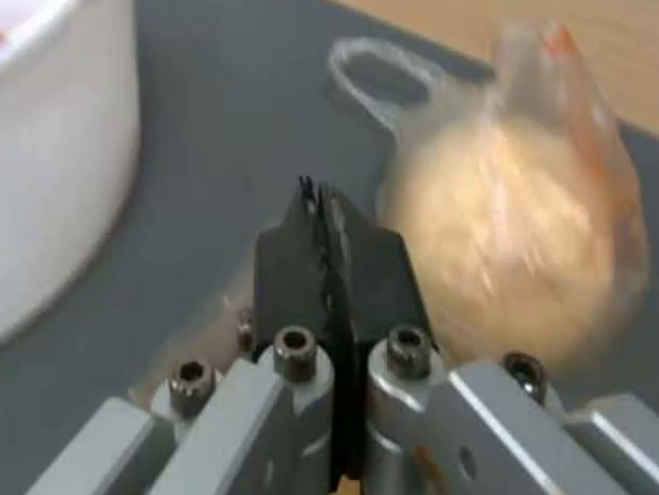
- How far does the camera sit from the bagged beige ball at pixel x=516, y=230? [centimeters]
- About 16.7cm.
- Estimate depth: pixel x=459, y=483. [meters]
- About 0.084m.
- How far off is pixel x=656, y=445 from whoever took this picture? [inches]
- About 3.0in.
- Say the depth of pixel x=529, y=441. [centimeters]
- About 7.3cm.
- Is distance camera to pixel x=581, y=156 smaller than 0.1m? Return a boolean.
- False
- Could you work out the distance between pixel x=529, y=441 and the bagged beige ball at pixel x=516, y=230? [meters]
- About 0.102m.
